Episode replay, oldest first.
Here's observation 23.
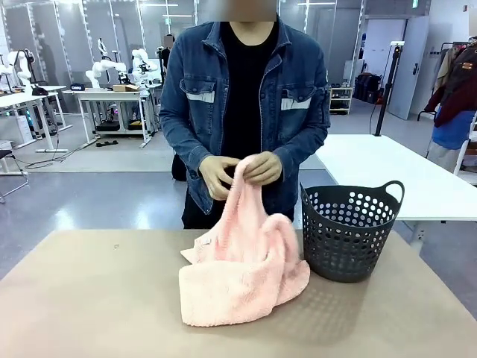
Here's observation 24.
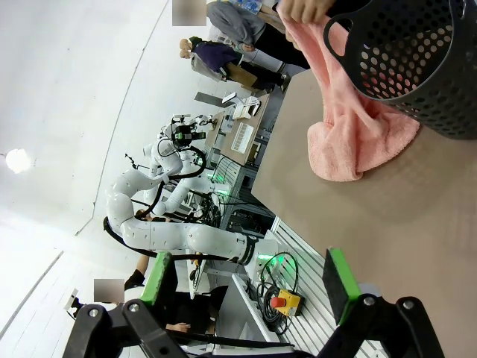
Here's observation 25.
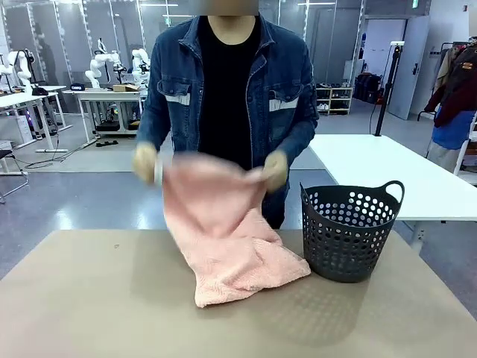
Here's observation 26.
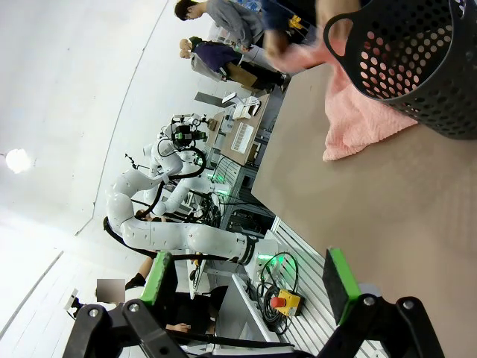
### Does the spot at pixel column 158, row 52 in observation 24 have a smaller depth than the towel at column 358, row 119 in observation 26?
Nope.

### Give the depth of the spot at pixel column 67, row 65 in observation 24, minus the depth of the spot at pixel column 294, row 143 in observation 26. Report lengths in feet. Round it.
6

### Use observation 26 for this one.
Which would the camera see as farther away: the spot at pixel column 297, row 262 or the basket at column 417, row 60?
spot at pixel column 297, row 262

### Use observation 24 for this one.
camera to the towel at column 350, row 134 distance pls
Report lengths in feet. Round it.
2

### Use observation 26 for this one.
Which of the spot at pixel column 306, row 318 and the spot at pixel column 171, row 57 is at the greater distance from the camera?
spot at pixel column 171, row 57

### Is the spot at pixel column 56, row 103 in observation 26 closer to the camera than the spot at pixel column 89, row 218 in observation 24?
Yep.

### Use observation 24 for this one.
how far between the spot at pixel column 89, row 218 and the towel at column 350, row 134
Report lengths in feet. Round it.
14

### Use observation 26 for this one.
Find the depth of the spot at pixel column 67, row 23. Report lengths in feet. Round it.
9

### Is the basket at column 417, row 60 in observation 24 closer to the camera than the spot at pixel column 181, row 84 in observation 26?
Yep.

